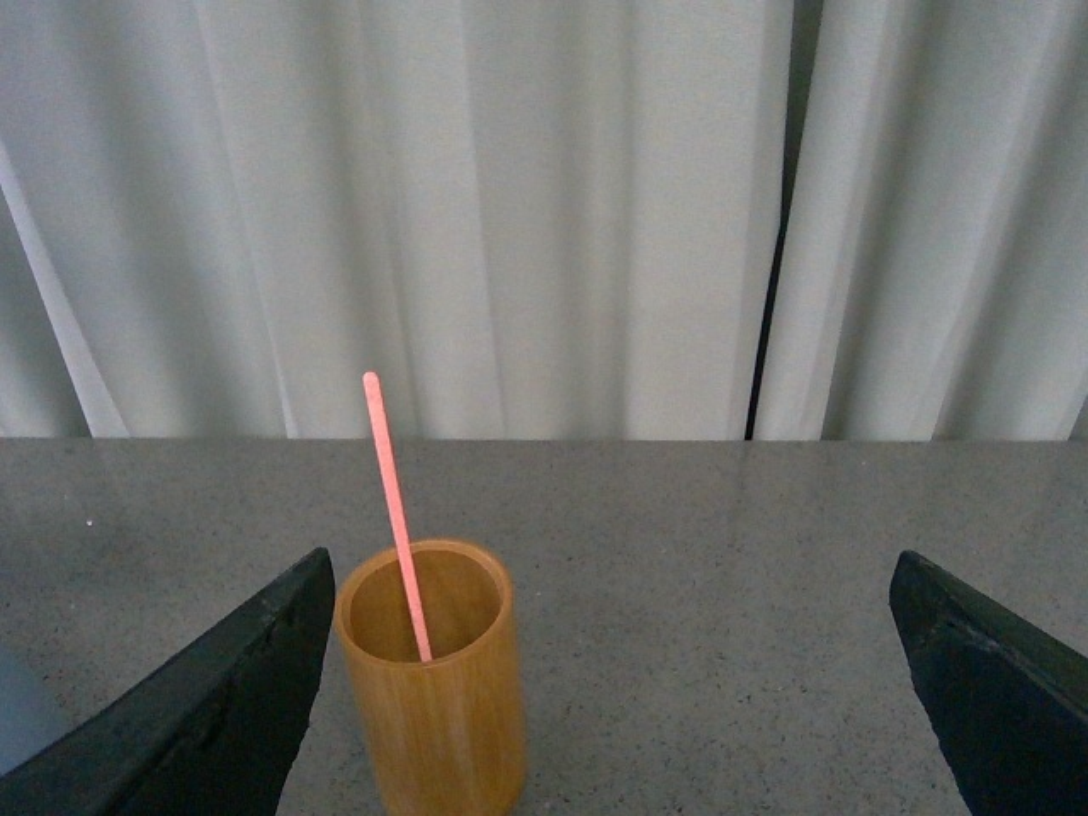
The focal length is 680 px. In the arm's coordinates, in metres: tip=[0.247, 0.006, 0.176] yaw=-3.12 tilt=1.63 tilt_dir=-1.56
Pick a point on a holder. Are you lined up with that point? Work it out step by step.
Holder: at (434, 704)
Spot straight below the gripper: below the picture
Offset right in the picture ~ -0.058 m
Offset up in the picture ~ 0.114 m
Picture right, in the arm's axes = (cos(yaw), sin(yaw)) = (cos(-3.12), sin(-3.12)) = (-1.000, -0.022)
Picture up, in the arm's axes = (-sin(yaw), cos(yaw)) = (0.022, -1.000)
Move = offset right * picture right + offset up * picture up = -0.058 * (-1.000, -0.022) + 0.114 * (0.022, -1.000) = (0.061, -0.113) m
Target = tip + move = (0.247, 0.006) + (0.061, -0.113) = (0.308, -0.107) m
Distance to move = sqrt(0.061**2 + (-0.113)**2) = 0.128 m
Lined up (within 0.02 m)? 0.128 >= 0.02, so no
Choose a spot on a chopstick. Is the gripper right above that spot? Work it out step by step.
Chopstick: at (393, 493)
Spot straight below the gripper: below the picture
Offset right in the picture ~ -0.081 m
Offset up in the picture ~ 0.185 m
Picture right, in the arm's axes = (cos(yaw), sin(yaw)) = (cos(-3.12), sin(-3.12)) = (-1.000, -0.022)
Picture up, in the arm's axes = (-sin(yaw), cos(yaw)) = (0.022, -1.000)
Move = offset right * picture right + offset up * picture up = -0.081 * (-1.000, -0.022) + 0.185 * (0.022, -1.000) = (0.085, -0.183) m
Target = tip + move = (0.247, 0.006) + (0.085, -0.183) = (0.332, -0.177) m
Distance to move = sqrt(0.085**2 + (-0.183)**2) = 0.202 m
Lined up (within 0.02 m)? 0.202 >= 0.02, so no
